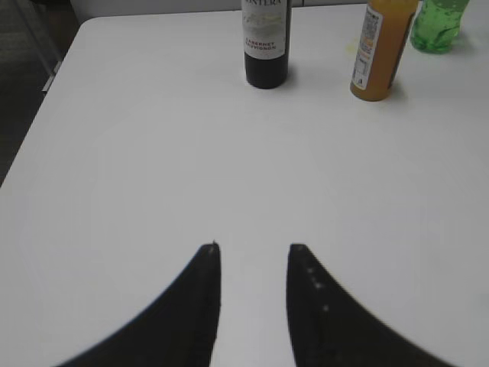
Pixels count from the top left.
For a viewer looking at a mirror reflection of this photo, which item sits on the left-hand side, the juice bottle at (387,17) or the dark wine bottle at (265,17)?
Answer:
the juice bottle
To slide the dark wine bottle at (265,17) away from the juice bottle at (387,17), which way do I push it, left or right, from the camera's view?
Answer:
left
